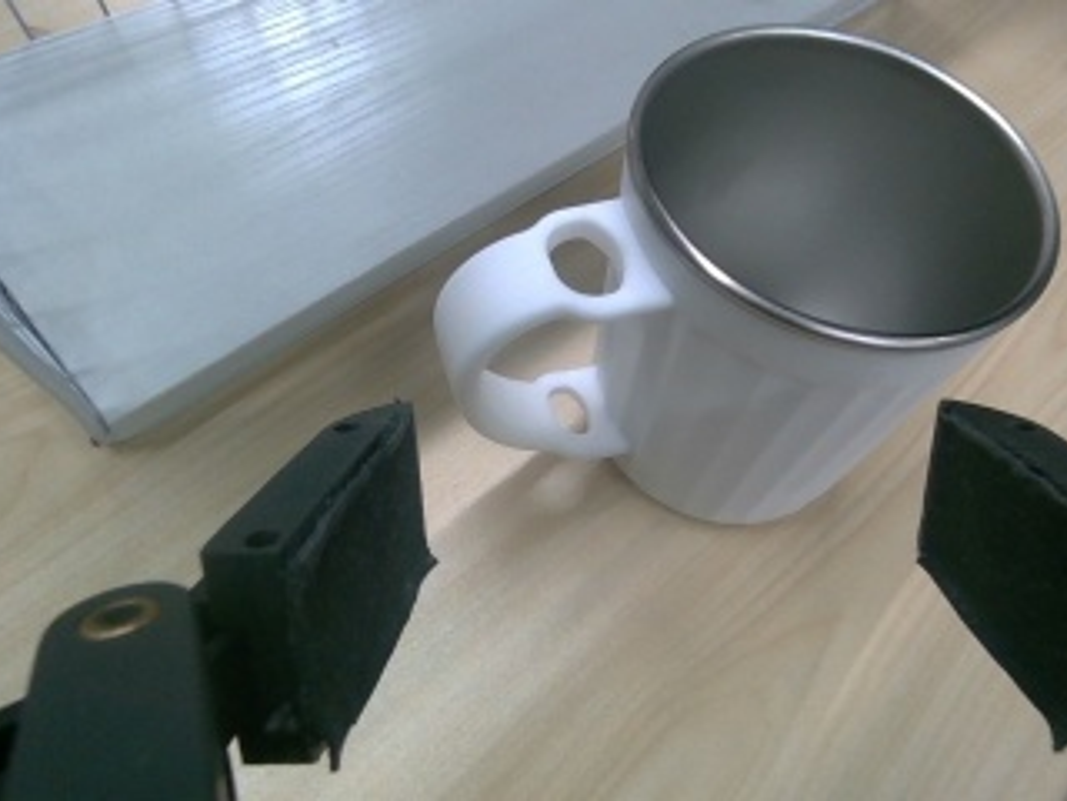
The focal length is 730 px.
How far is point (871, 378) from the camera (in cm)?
13.0
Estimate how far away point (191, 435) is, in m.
0.20
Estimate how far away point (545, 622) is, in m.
0.19
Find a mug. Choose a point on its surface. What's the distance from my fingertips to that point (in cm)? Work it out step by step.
Where the fingertips would meet: pixel (662, 448), depth ~ 11.4 cm
Mug: pixel (795, 385), depth ~ 13.5 cm
Ahead = object depth - fingertip depth = 13.5 - 11.4 = 2.1 cm
Right of the fingertips ~ 2.7 cm
Down from the fingertips ~ -1.0 cm
Straight-line distance = sqrt(ahead**2 + right**2 + down**2) = sqrt(2.1**2 + 2.7**2 + (-1.0)**2) = 3.6 cm
